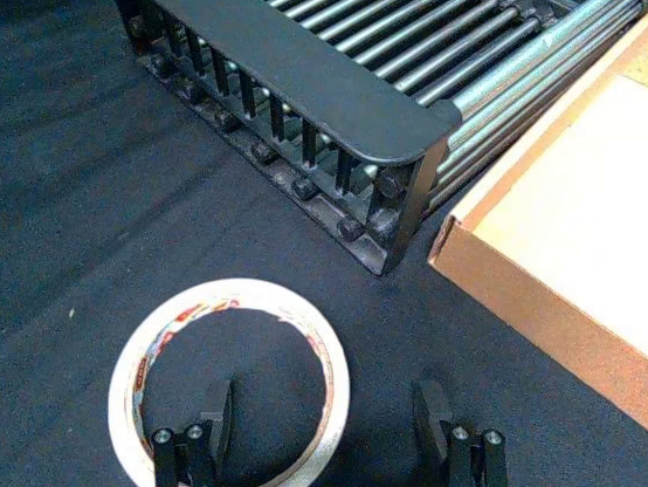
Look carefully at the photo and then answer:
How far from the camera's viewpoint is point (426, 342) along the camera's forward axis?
198 mm

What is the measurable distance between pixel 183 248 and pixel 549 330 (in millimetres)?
166

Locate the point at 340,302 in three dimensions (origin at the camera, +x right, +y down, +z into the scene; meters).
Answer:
(0.007, 0.027, 0.207)

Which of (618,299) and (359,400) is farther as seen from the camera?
(618,299)

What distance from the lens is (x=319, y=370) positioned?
0.621 feet

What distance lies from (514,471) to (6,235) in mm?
251

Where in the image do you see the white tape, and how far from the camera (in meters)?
(238,293), 0.200 meters

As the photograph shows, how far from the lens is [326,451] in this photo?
16.4 cm

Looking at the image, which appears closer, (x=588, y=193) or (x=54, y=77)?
(x=588, y=193)

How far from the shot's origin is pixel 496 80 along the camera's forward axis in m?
0.173

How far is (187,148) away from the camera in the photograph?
0.257 m

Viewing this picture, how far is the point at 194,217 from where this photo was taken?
0.231m

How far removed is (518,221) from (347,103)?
0.126m

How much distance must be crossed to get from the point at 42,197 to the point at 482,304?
226mm

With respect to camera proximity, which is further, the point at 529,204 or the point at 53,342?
the point at 529,204

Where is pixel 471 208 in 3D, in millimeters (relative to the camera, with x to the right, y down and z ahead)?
(60, -14, 189)

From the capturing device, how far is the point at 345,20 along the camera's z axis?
30.1cm

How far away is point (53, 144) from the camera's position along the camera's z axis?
0.841 feet
